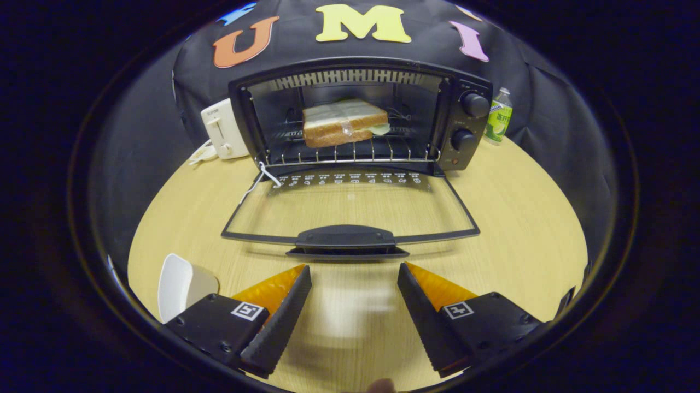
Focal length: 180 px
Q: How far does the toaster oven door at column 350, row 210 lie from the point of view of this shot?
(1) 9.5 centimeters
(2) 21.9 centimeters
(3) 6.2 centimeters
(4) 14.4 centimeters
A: 2
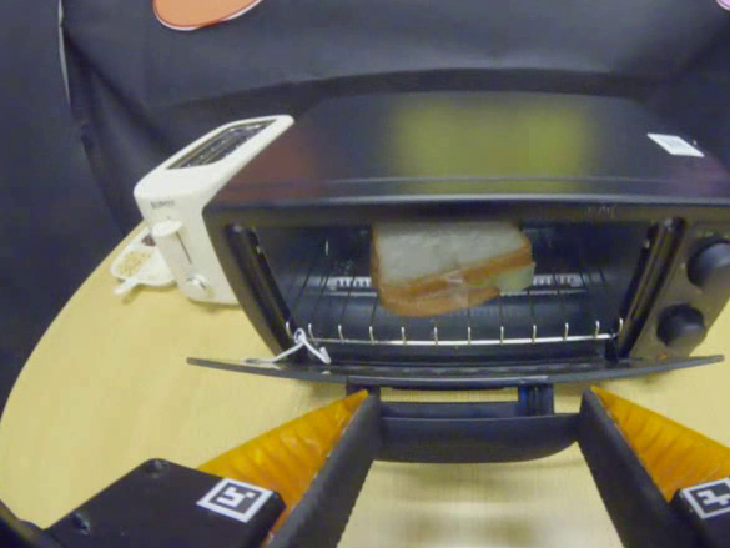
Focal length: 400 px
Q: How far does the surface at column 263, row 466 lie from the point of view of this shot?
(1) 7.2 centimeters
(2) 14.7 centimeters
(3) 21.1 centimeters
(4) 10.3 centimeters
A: 4
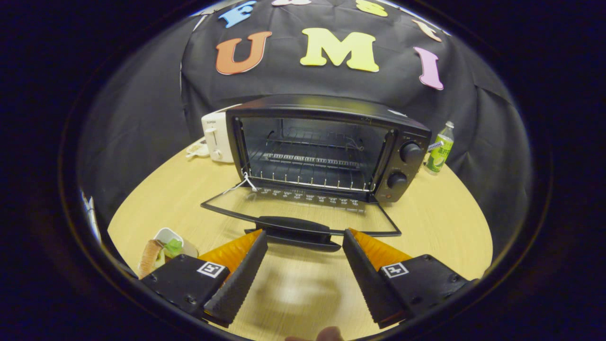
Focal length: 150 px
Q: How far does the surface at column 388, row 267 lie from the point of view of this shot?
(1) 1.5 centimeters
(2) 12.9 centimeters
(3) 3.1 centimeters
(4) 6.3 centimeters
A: 4
